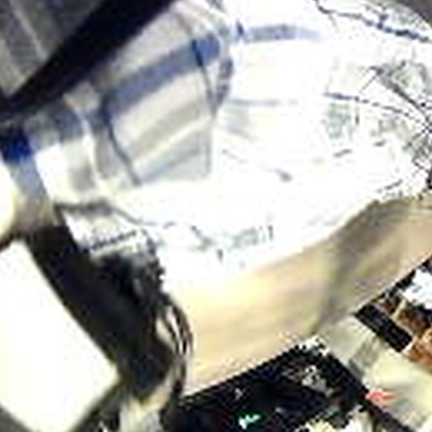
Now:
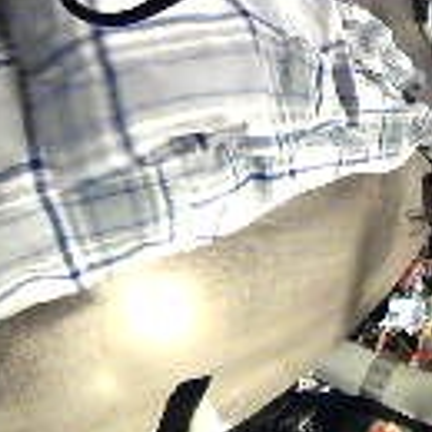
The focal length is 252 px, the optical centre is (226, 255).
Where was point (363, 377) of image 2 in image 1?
[355, 351]
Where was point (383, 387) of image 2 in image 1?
[369, 367]
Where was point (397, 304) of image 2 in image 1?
[422, 277]
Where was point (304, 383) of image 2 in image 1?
[303, 345]
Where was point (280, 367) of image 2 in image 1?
[275, 339]
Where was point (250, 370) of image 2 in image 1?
[249, 341]
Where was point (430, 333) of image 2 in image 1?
out of view
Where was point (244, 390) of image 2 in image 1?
[242, 353]
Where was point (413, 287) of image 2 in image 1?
out of view
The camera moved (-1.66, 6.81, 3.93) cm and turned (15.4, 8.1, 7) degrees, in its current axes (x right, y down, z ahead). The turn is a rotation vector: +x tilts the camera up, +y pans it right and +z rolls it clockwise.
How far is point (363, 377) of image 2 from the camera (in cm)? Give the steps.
Same point in image 1: (355, 351)
Lens distortion: too large to triangulate
Depth by eye ≈ 37.9 cm
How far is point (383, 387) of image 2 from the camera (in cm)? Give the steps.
Same point in image 1: (369, 367)
Lens distortion: too large to triangulate
Depth by eye ≈ 35.1 cm
